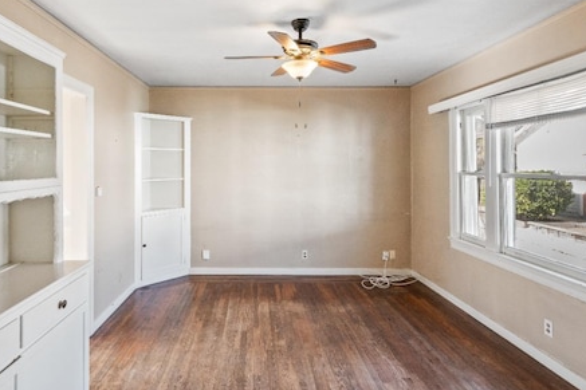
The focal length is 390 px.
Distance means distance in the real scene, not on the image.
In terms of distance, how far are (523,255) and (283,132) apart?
3.06 meters

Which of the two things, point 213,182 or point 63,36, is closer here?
point 63,36

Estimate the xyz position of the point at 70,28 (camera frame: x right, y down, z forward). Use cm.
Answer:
(-176, -131, 286)

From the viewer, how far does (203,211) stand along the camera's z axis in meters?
5.20

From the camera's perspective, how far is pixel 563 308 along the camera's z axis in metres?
2.92

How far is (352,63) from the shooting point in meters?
4.06

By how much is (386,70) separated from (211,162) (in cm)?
250

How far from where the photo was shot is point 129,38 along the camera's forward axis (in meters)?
3.11

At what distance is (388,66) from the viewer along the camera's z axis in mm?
4241

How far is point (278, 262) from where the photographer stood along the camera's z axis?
17.5 feet

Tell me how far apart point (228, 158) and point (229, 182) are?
0.33 meters

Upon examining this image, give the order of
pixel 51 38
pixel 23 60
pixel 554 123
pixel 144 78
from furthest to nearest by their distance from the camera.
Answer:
pixel 144 78 → pixel 554 123 → pixel 51 38 → pixel 23 60

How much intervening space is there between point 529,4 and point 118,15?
2.82m

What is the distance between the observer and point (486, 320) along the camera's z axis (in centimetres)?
381

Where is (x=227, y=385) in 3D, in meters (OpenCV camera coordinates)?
(-0.46, 1.29, 2.63)

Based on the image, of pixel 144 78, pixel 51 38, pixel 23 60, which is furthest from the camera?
pixel 144 78

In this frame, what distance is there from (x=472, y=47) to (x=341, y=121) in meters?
1.96

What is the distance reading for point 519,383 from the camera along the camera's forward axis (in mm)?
2823

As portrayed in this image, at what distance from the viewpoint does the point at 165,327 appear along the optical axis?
3.52 metres

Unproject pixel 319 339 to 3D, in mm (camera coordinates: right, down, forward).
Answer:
(213, 1238, 3393)

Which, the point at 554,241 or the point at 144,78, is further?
the point at 144,78

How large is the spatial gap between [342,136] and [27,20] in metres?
3.83
